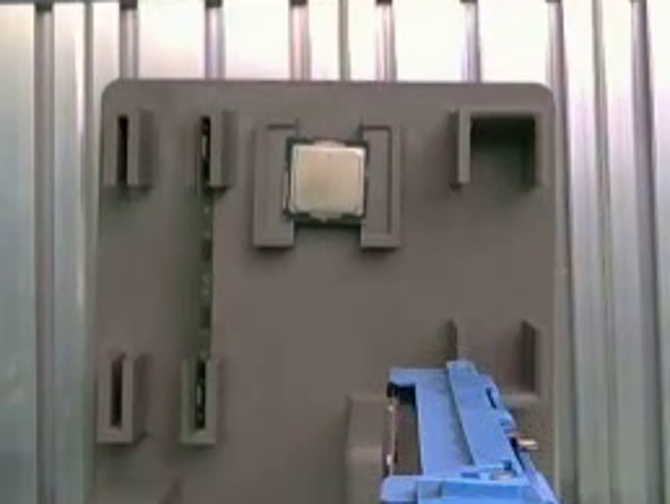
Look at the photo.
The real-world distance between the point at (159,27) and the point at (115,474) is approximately 20.1 cm.
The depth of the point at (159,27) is 47.4 cm.
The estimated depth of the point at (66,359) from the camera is 48.3 cm.
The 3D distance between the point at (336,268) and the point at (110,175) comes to 10.7 cm.
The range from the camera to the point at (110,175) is 45.4 cm.
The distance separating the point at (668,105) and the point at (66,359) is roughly 30.1 cm.
